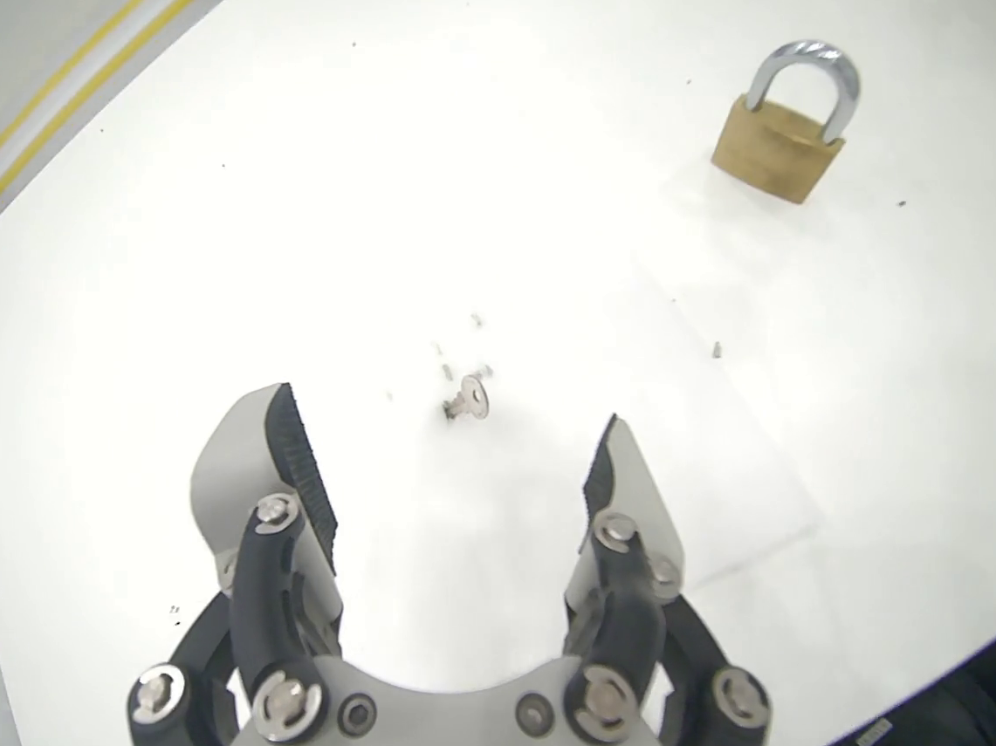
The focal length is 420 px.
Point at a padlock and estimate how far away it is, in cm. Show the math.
Position in the image: (767, 147)
Opposite edges: (755, 187), (830, 45)
Size in pixels = sqrt((830 - 755)^2 + (187 - 45)^2) = 161 px
Real size ≈ 5.7 cm
Depth = focal length * real size / size in pixels = 420 * 5.7 / 161 = 14.9 cm
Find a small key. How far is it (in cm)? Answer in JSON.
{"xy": [473, 402], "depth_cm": 18.7}
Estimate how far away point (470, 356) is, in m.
0.196
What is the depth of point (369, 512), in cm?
19.6
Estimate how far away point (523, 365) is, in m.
0.189
